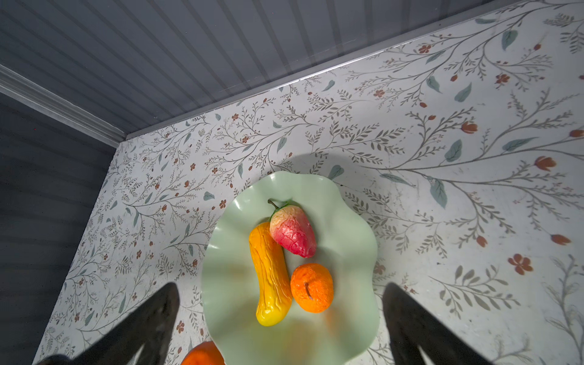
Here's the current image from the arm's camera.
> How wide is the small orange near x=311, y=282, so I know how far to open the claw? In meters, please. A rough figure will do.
Close to 0.05 metres.
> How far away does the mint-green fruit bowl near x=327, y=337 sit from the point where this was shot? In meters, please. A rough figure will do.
Looks like 0.22 metres.
